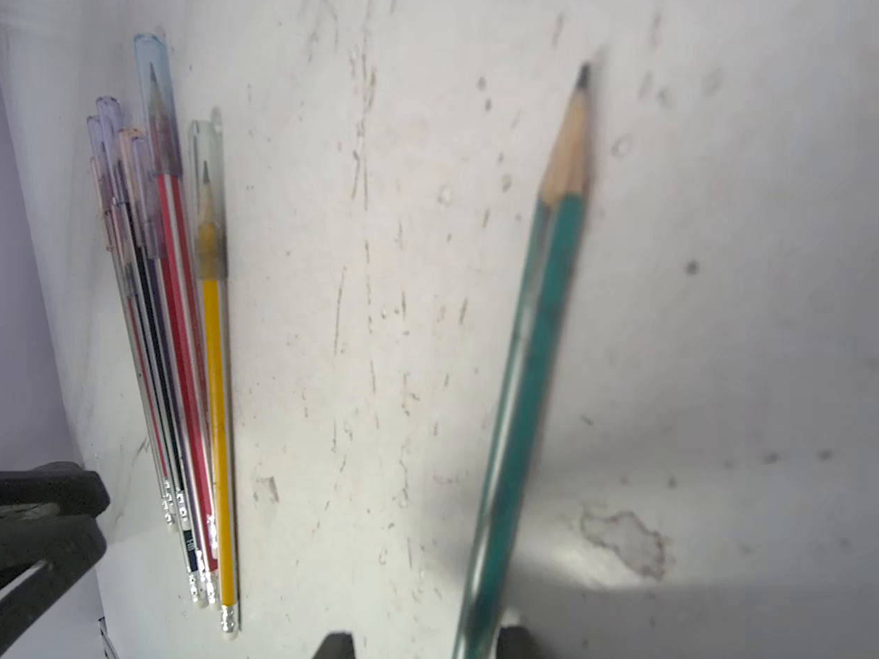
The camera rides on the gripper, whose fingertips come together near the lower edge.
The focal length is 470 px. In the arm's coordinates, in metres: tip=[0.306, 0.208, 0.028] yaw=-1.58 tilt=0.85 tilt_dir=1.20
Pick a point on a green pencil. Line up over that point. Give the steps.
Green pencil: pixel (559, 217)
Spot straight below the gripper: (465, 627)
Error right in the image ≈ 0.019 m
Error up in the image ≈ 0.079 m
Image right, in the arm's axes = (cos(yaw), sin(yaw)) = (cos(-1.58), sin(-1.58)) = (-0.009, -1.000)
Image up, in the arm's axes = (-sin(yaw), cos(yaw)) = (1.000, -0.009)
Move = error right × image right + error up × image up = 0.019 × (-0.009, -1.000) + 0.079 × (1.000, -0.009) = (0.079, -0.020) m
New position = tip + move = (0.306, 0.208) + (0.079, -0.020) = (0.385, 0.188) m
Distance to move = √(0.079² + (-0.020)²) = 0.081 m
Lined up before moving (within 0.02 m)? 0.081 ≥ 0.02, so no
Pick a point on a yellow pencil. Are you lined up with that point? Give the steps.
Yellow pencil: pixel (208, 237)
Spot straight below the gripper: (465, 627)
Error right in the image ≈ -0.115 m
Error up in the image ≈ 0.084 m
Image right, in the arm's axes = (cos(yaw), sin(yaw)) = (cos(-1.58), sin(-1.58)) = (-0.009, -1.000)
Image up, in the arm's axes = (-sin(yaw), cos(yaw)) = (1.000, -0.009)
Move = error right × image right + error up × image up = -0.115 × (-0.009, -1.000) + 0.084 × (1.000, -0.009) = (0.085, 0.114) m
New position = tip + move = (0.306, 0.208) + (0.085, 0.114) = (0.391, 0.322) m
Distance to move = √(0.085² + 0.114²) = 0.142 m
Lined up (within 0.02 m)? 0.142 ≥ 0.02, so no
